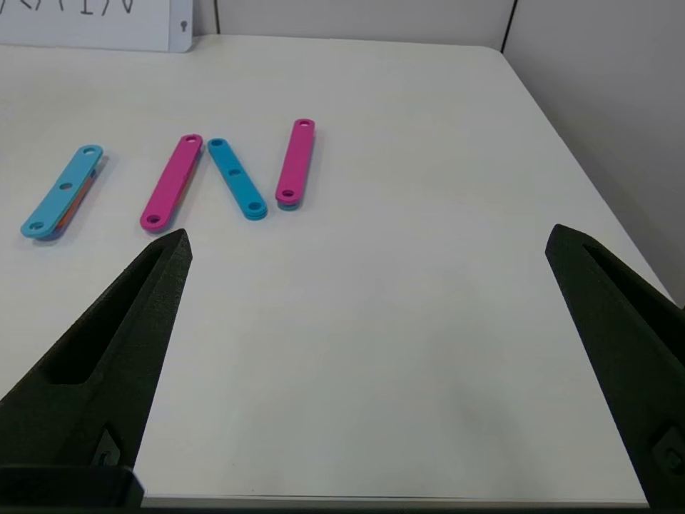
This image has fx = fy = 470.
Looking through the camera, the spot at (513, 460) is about 218 millimeters away.
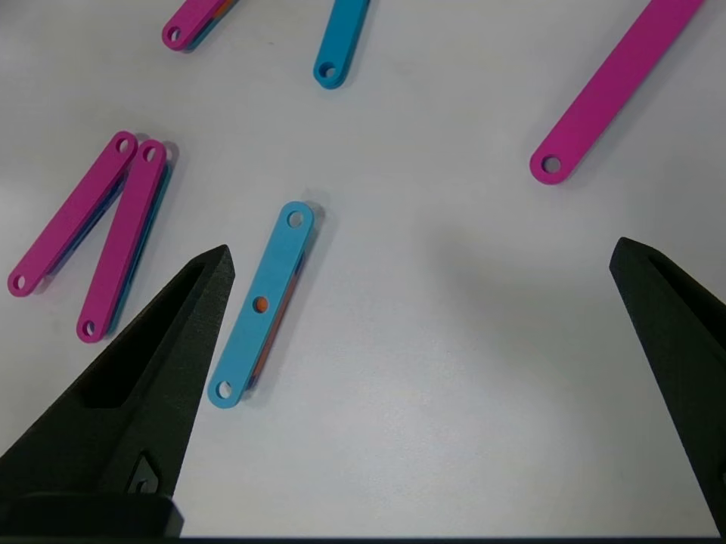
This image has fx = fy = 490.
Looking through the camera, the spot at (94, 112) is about 337 millimeters away.
